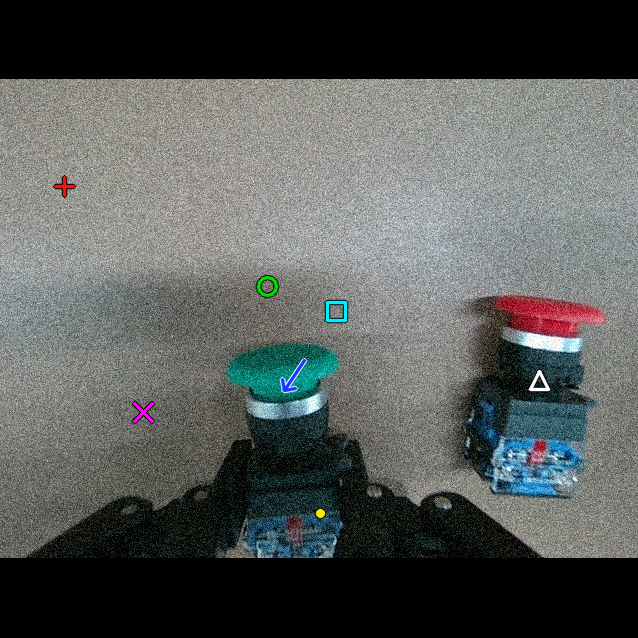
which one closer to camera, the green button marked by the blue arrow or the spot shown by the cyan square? The green button marked by the blue arrow
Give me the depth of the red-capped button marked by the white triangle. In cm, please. 14.5 cm
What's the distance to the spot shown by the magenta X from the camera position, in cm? 16.6 cm
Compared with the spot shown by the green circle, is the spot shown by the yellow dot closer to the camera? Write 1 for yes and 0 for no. 1
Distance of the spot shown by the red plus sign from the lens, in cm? 15.3 cm
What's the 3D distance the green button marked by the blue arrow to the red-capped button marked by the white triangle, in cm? 9.6 cm
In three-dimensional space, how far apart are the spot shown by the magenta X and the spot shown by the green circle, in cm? 7.7 cm
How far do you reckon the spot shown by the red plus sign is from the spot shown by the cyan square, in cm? 12.1 cm
